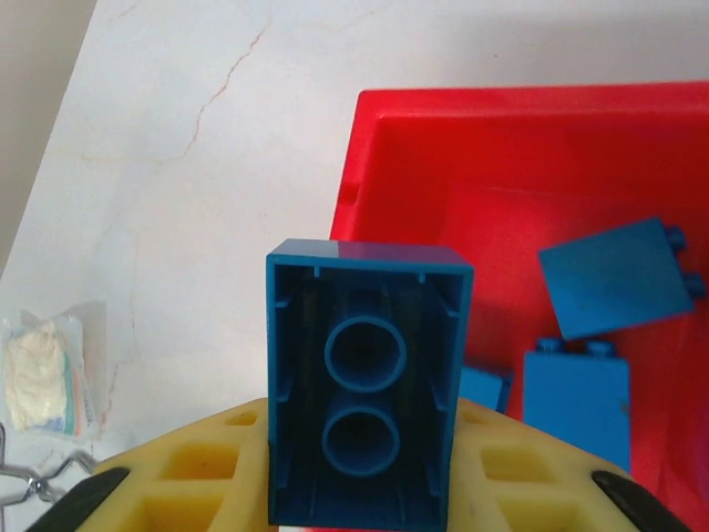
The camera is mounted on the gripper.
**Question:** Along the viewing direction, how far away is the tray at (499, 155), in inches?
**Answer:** Approx. 6.0 inches.

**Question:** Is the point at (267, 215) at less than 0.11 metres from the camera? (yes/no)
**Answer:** No.

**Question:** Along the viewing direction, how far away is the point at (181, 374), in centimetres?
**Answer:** Approx. 27.9 centimetres.

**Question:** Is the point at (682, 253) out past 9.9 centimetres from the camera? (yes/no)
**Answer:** Yes.

